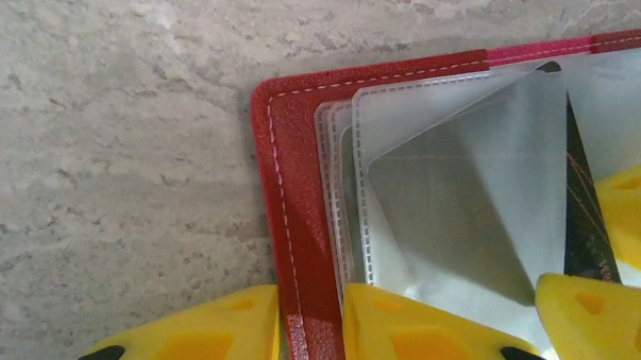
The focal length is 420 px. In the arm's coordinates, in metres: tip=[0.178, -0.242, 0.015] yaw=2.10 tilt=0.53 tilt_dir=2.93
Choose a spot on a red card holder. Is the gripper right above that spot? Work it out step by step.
Red card holder: pixel (294, 212)
Spot straight below the gripper: (311, 306)
Offset right in the image ≈ -0.004 m
Offset up in the image ≈ 0.022 m
Image right, in the arm's axes = (cos(yaw), sin(yaw)) = (cos(2.10), sin(2.10)) = (-0.505, 0.863)
Image up, in the arm's axes = (-sin(yaw), cos(yaw)) = (-0.863, -0.505)
Move = offset right × image right + offset up × image up = -0.004 × (-0.505, 0.863) + 0.022 × (-0.863, -0.505) = (-0.017, -0.015) m
New position = tip + move = (0.178, -0.242) + (-0.017, -0.015) = (0.161, -0.257) m
Distance to move = √((-0.017)² + (-0.015)²) = 0.023 m
Lined up (within 0.02 m)? 0.023 ≥ 0.02, so no
